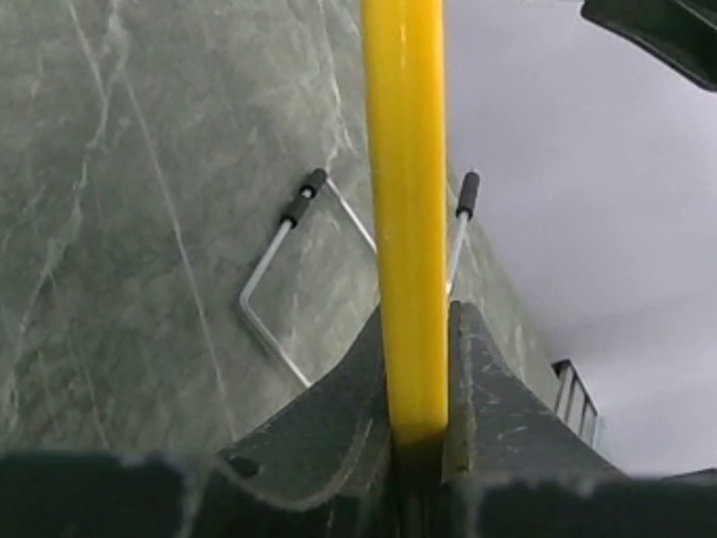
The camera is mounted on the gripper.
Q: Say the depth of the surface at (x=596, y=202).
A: It's about 791 millimetres away.
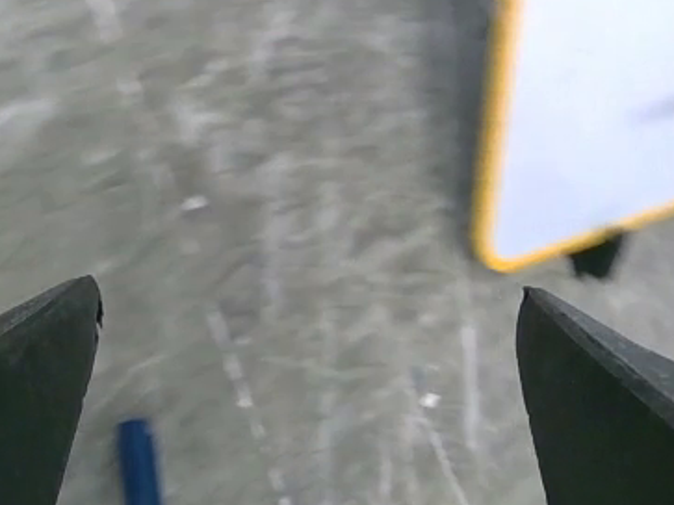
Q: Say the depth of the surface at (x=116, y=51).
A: It's about 302 millimetres away.
